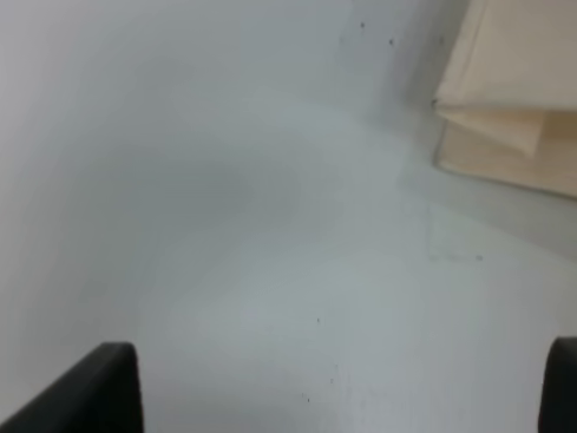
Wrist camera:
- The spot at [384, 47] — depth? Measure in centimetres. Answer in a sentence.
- Relative to the camera, the spot at [384, 47] sits at a depth of 47.9 cm.
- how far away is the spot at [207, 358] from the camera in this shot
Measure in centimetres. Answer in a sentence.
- The z-distance from the camera to the spot at [207, 358] is 38.4 cm.
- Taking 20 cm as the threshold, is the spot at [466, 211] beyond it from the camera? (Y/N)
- Y.
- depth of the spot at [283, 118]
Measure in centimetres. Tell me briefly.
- The spot at [283, 118] sits 45.8 cm from the camera.
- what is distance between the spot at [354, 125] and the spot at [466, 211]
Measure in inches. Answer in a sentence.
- The actual distance between the spot at [354, 125] and the spot at [466, 211] is close to 3.5 in.
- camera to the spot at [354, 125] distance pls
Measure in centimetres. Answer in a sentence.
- The range from the camera to the spot at [354, 125] is 45.1 cm.
